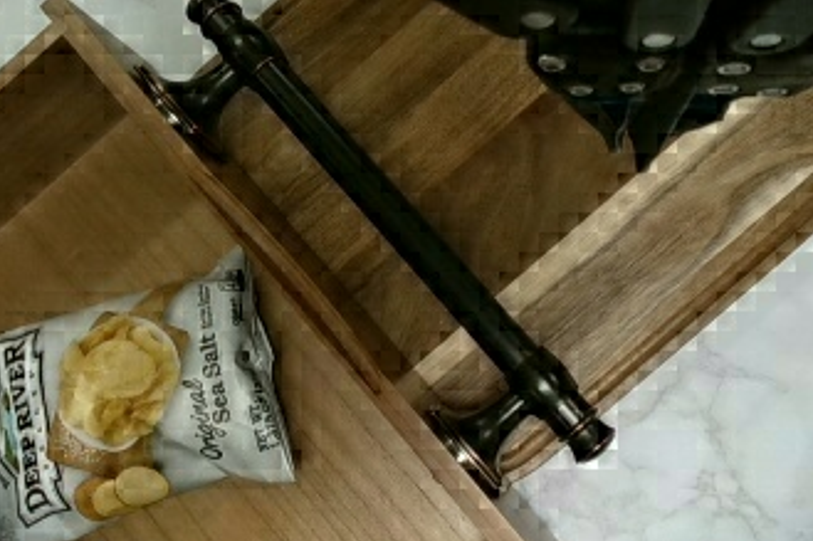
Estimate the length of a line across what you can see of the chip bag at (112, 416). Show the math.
Physical span: about 10.9 cm
Edge pixels: (79, 312), (142, 507)
Apparent span = sqrt((142 - 79)^2 + (507 - 312)^2) = 205 px
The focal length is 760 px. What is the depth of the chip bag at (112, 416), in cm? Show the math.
Distance from the camera = focal length * physical span / apparent span = 760 * 10.9 / 205 = 40.4 cm
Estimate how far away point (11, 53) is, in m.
0.487
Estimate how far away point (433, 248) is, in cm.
38.1
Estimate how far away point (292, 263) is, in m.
0.369
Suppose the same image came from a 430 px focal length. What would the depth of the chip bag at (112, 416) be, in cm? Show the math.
Distance from the camera = focal length * physical span / apparent span = 430 * 10.9 / 205 = 22.9 cm
